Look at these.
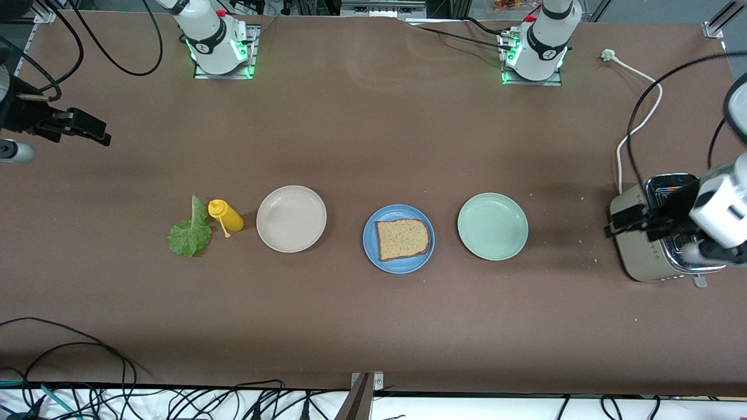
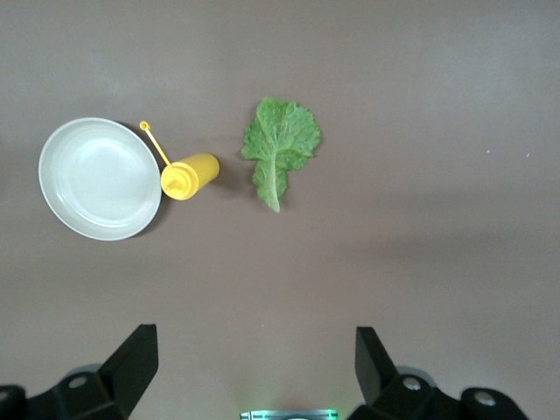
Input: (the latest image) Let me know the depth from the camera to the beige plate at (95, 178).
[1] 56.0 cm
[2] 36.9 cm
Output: 1
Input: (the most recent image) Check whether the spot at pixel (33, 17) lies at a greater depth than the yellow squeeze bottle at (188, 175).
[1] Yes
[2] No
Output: 1
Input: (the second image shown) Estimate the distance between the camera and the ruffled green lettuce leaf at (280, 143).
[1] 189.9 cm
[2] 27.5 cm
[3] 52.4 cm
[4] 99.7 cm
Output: 3
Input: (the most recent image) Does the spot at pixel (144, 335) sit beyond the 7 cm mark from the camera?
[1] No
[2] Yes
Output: 2
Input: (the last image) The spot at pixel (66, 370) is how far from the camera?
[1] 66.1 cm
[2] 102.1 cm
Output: 1
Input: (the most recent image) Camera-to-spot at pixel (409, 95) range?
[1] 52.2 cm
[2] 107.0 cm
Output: 1
